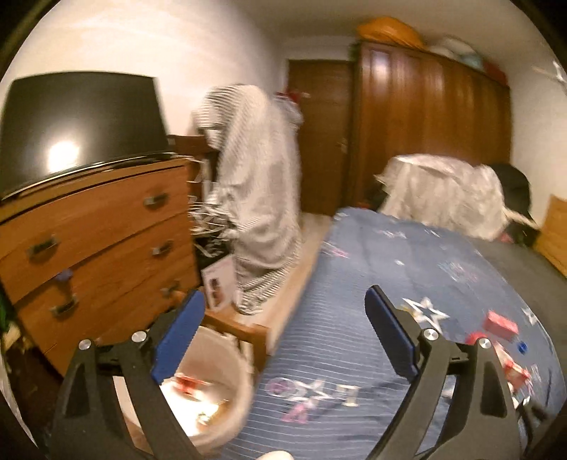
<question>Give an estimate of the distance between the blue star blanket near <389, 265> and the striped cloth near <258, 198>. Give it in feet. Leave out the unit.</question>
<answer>2.8</answer>
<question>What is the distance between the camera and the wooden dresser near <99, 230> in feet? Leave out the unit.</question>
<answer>1.4</answer>
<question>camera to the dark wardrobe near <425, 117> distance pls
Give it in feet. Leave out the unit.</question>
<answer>5.0</answer>
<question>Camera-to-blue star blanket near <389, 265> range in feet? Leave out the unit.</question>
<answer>2.3</answer>
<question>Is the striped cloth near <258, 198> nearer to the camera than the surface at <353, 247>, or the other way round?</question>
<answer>surface at <353, 247></answer>
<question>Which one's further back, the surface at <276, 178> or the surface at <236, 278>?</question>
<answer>surface at <276, 178></answer>
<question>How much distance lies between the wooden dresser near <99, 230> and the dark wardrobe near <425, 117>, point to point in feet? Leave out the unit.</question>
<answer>8.0</answer>
